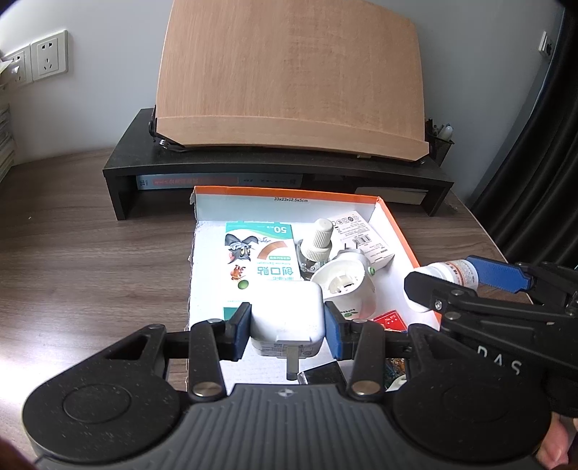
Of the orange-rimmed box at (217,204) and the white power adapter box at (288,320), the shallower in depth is the white power adapter box.
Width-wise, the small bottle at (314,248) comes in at 28 mm.
